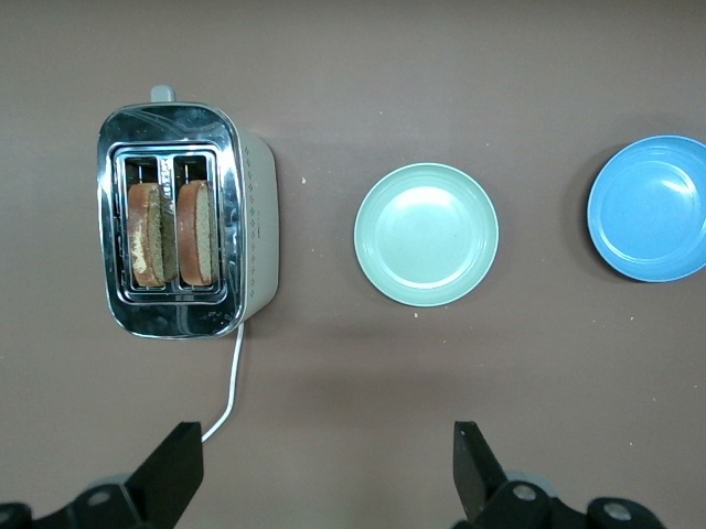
If you measured the slice seen at (x=194, y=236) with a tape, what would you get along its longest side?
Answer:
Around 10.2 centimeters, longest side.
Width of the green plate seen at (x=425, y=236) please.
Answer:
About 19.8 centimeters across.
Please work out how wide the slice seen at (x=194, y=236) is.
Answer:
My estimate is 3.2 centimeters.
Estimate how far from the lens the slice seen at (x=194, y=236) is.
Answer:
It's about 40.1 centimeters away.
Based on this photo, what's the distance between the slice seen at (x=194, y=236) and the toaster seen at (x=166, y=142)?
Answer:
Close to 10.9 centimeters.
